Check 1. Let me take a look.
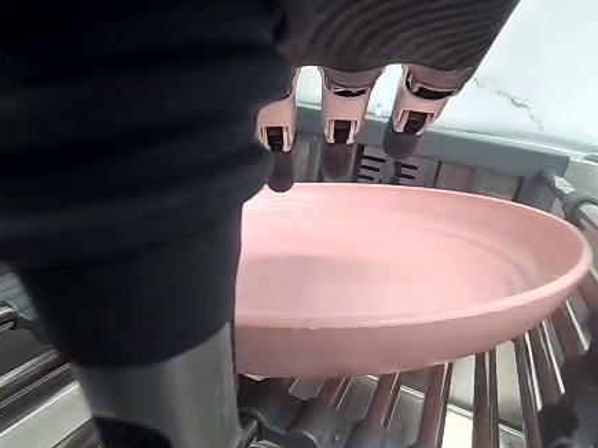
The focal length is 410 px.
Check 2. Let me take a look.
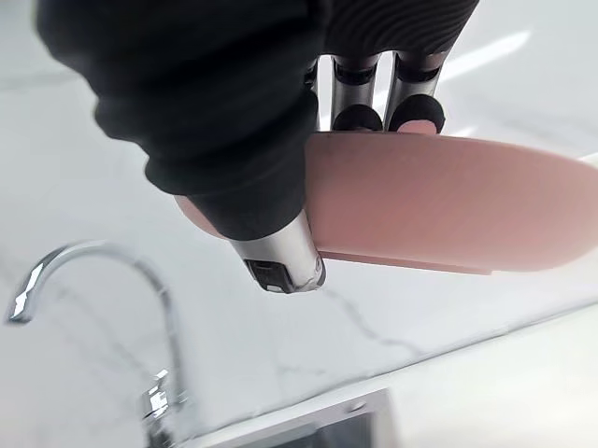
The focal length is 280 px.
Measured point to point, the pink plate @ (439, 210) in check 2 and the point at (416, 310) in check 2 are 37cm apart.
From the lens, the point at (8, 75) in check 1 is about 4cm away.
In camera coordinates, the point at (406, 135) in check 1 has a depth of 16cm.
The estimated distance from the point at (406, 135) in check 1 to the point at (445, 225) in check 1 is 9cm.
